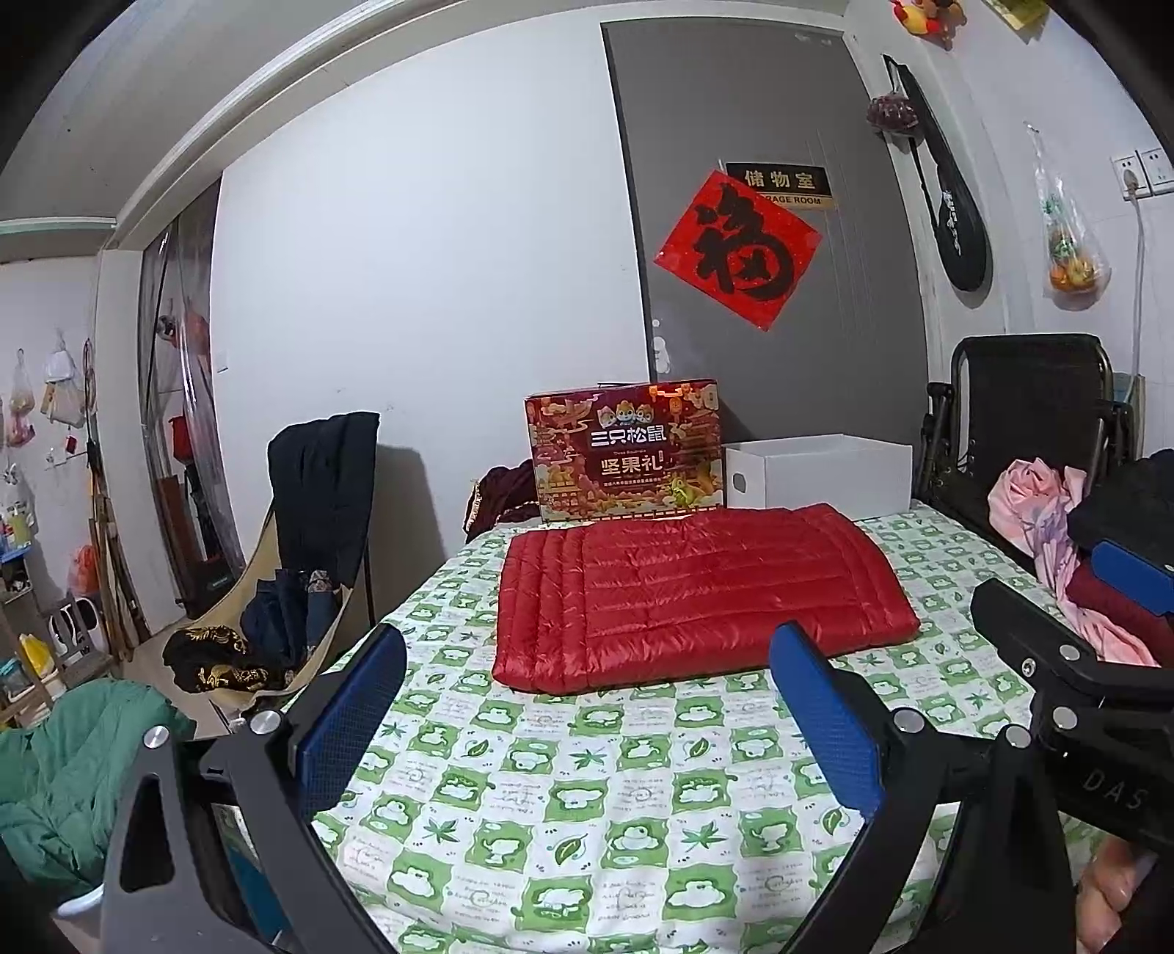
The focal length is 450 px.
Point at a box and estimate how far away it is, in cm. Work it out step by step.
Location: (613, 448)
Edge pixels: (533, 456), (720, 443)
Size in the image = sqrt((720 - 533)**2 + (456 - 443)**2) = 187 px
Physical size ~ 37.8 cm
Distance from the camera = focal length * physical size / size in the image = 450 * 37.8 / 187 = 91.0 cm
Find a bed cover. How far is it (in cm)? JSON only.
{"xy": [679, 816], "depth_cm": 25.1}
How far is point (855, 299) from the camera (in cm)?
90.0
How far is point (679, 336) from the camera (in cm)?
100.8
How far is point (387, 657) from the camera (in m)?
0.09
